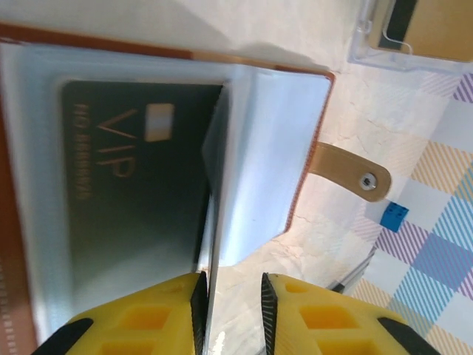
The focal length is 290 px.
Please give the three-axis offset from the jaws to the dark VIP card @ (137, 181).
Left: 0.029 m / up: 0.034 m / forward: 0.009 m

